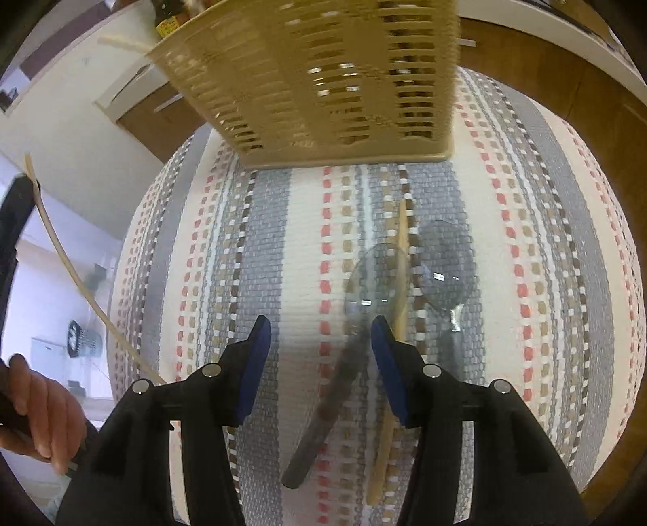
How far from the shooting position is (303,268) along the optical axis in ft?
0.540

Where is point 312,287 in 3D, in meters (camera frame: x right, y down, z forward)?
(-0.006, 0.016, 0.158)

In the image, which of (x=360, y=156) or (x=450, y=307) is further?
(x=360, y=156)

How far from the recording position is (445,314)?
0.421ft

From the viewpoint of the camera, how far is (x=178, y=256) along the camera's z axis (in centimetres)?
20.8

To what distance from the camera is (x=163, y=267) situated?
0.211 metres

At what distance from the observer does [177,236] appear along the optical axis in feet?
0.717

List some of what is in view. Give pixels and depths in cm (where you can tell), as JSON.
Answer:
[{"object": "striped cloth", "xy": [263, 243], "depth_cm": 18.1}, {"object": "basket", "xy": [324, 81], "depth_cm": 11.4}, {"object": "held chopstick", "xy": [69, 267]}]

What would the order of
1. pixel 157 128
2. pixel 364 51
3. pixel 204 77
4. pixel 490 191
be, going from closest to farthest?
1. pixel 364 51
2. pixel 204 77
3. pixel 490 191
4. pixel 157 128

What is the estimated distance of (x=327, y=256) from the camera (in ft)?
0.532

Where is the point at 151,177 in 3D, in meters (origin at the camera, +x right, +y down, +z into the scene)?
(-0.482, -0.241, 0.548)

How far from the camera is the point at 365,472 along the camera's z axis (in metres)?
0.109

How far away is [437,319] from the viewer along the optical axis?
12.9cm

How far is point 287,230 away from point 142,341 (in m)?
0.184

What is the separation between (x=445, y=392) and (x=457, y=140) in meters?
0.182

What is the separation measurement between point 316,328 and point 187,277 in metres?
0.127

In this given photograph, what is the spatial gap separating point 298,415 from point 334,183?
162 millimetres

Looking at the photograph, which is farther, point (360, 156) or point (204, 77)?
point (360, 156)
